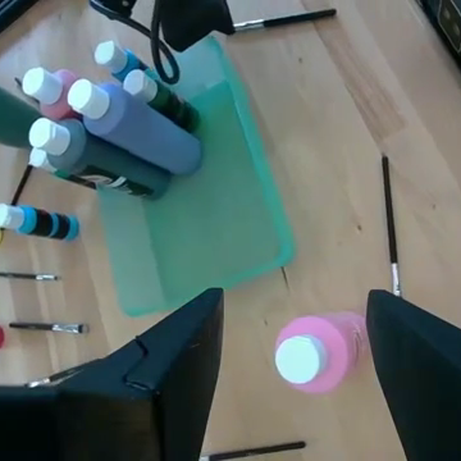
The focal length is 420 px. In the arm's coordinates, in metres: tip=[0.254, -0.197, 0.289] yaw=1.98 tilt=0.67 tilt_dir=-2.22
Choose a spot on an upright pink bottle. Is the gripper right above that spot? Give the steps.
Upright pink bottle: pixel (310, 355)
Going straight down, the gripper lands at: (387, 322)
Error right in the image ≈ -0.032 m
Error up in the image ≈ -0.021 m
Image right, in the arm's axes = (cos(yaw), sin(yaw)) = (cos(1.98), sin(1.98)) = (-0.398, 0.917)
Image up, in the arm's axes = (-sin(yaw), cos(yaw)) = (-0.917, -0.398)
Move = error right × image right + error up × image up = -0.032 × (-0.398, 0.917) + (-0.021) × (-0.917, -0.398) = (0.032, -0.021) m
Goal = tip + move = (0.254, -0.197) + (0.032, -0.021) = (0.286, -0.218) m
Distance to move = √(0.032² + (-0.021)²) = 0.038 m
Lined up (within 0.02 m)? 0.038 ≥ 0.02, so no
